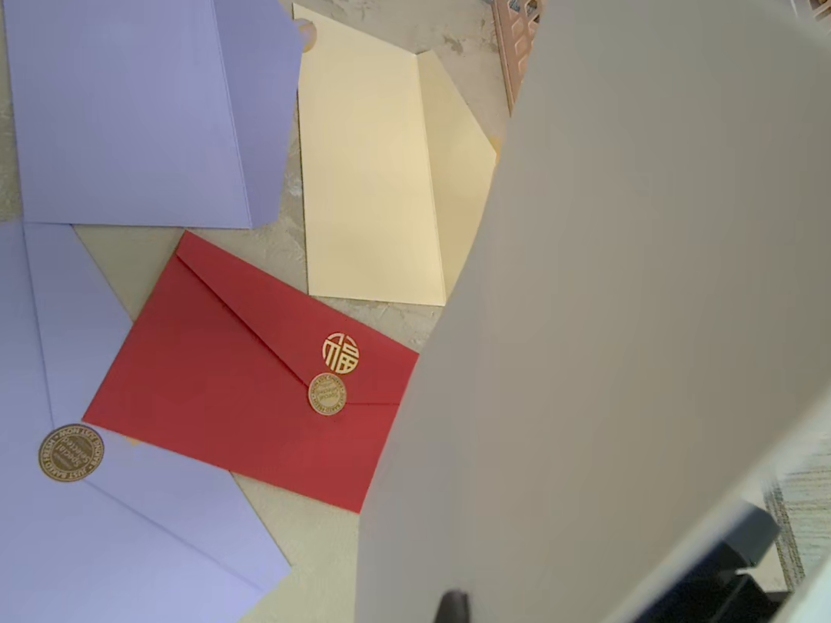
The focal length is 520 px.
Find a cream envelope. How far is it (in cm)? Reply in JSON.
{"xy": [395, 147], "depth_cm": 41.2}
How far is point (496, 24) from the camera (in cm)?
53.7
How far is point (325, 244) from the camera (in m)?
0.352
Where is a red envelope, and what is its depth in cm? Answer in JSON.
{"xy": [231, 342], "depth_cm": 29.8}
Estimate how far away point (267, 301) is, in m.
0.316
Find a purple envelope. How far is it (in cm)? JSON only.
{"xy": [154, 38], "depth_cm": 31.7}
